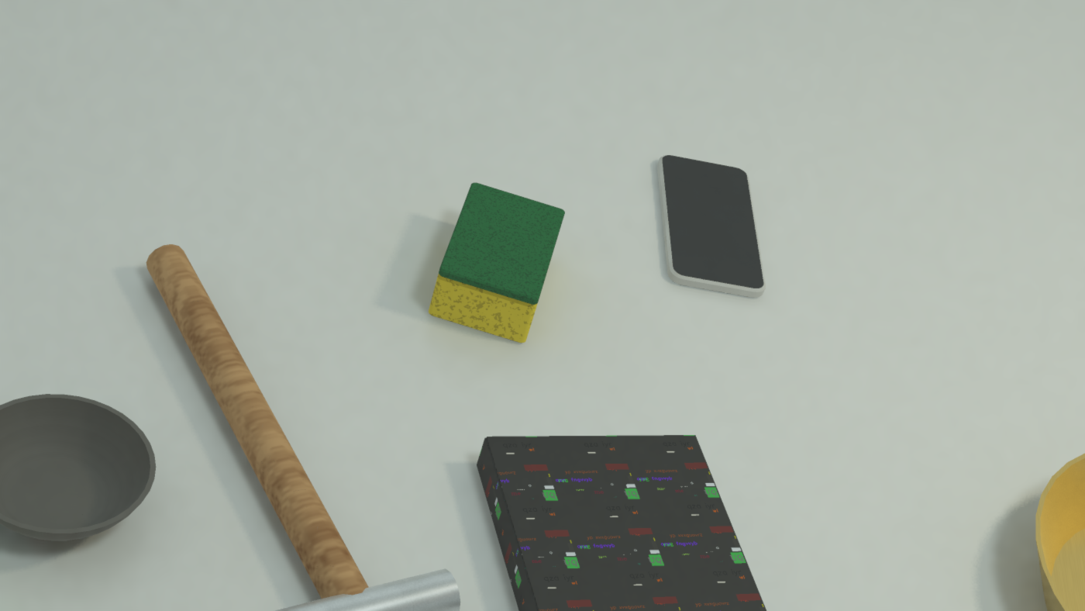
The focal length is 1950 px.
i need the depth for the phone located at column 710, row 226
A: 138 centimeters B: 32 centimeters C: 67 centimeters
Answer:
A
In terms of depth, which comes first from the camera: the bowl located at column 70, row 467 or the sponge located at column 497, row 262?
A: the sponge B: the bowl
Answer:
B
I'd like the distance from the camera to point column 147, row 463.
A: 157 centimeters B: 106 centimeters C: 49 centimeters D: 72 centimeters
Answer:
B
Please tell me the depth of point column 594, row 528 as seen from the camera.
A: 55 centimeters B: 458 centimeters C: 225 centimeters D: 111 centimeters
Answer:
D
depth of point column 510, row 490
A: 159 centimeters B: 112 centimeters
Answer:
B
